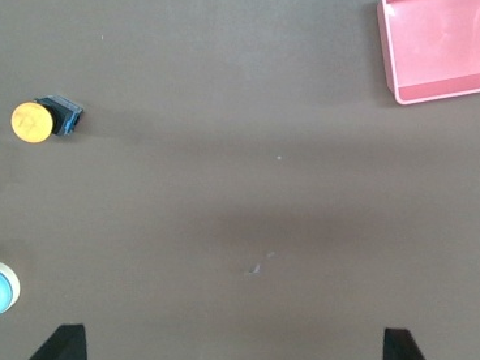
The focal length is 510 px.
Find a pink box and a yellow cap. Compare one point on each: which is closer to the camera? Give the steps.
Pink box: pixel (459, 34), depth ≈ 52.9 cm
Yellow cap: pixel (30, 116), depth ≈ 47.9 cm
Depths: 47.9 < 52.9
Answer: yellow cap
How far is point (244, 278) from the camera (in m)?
0.592
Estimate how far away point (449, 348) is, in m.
0.606
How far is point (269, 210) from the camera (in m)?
0.575
